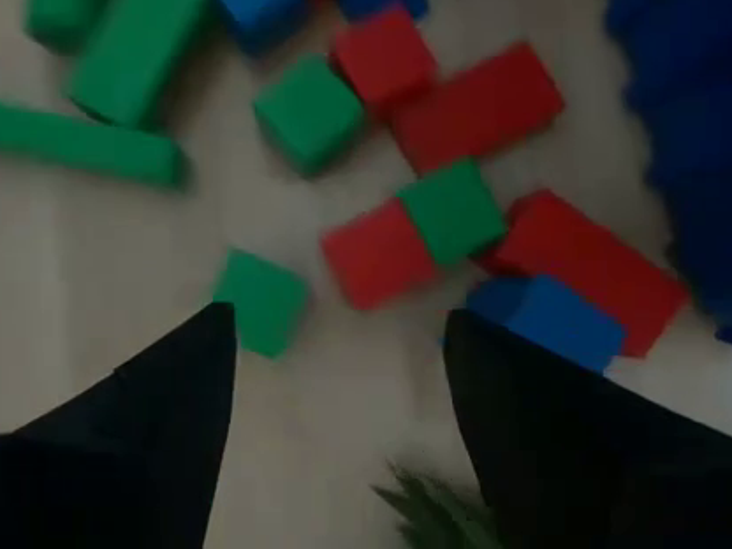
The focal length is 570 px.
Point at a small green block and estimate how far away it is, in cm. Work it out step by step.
Location: (257, 301)
Edges: (215, 288), (297, 321)
Size in pixels = sqrt((297 - 215)^2 + (321 - 288)^2) = 88 px
Actual size: about 3.0 cm
Distance from the camera = focal length * actual size / size in pixels = 570 * 3.0 / 88 = 19.4 cm
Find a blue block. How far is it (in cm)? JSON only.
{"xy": [565, 324], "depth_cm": 17.0}
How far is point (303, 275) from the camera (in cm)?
22.6
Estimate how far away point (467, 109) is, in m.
0.217
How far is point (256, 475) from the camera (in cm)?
21.6
